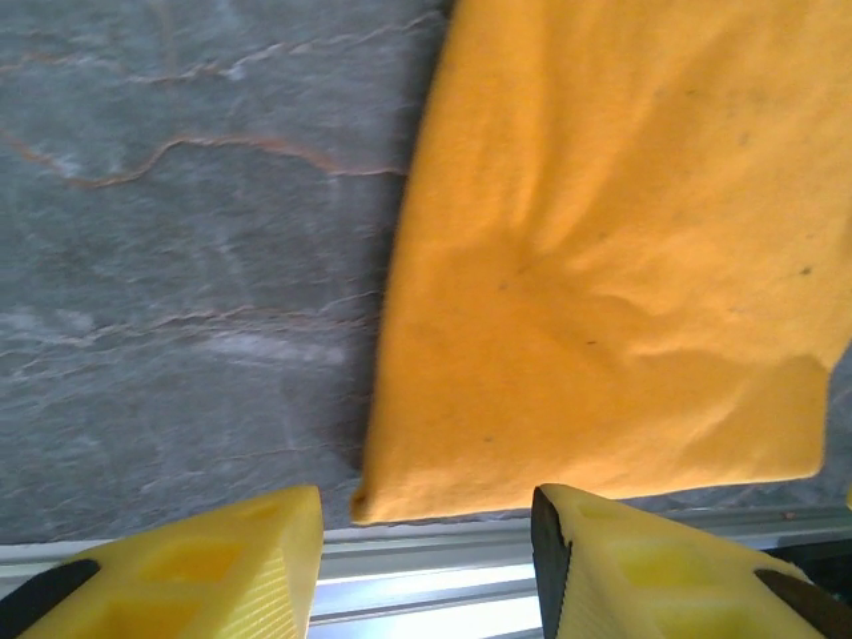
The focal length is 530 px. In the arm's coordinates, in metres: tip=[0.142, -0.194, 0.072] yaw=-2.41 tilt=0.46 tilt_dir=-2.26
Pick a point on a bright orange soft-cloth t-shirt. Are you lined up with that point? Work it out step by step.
Bright orange soft-cloth t-shirt: pixel (619, 306)
Where the gripper would land: (328, 369)
Gap right in the image ~ 0.090 m
Gap up in the image ~ 0.008 m
Image right, in the arm's axes = (cos(yaw), sin(yaw)) = (cos(-2.41), sin(-2.41)) = (-0.744, -0.668)
Image up, in the arm's axes = (-sin(yaw), cos(yaw)) = (0.668, -0.744)
Move = gap right * image right + gap up * image up = 0.090 * (-0.744, -0.668) + 0.008 * (0.668, -0.744) = (-0.062, -0.066) m
Target = tip + move = (0.142, -0.194) + (-0.062, -0.066) = (0.080, -0.260) m
Length of the move = sqrt((-0.062)**2 + (-0.066)**2) = 0.091 m
Lined up (within 0.02 m)? 0.091 >= 0.02, so no
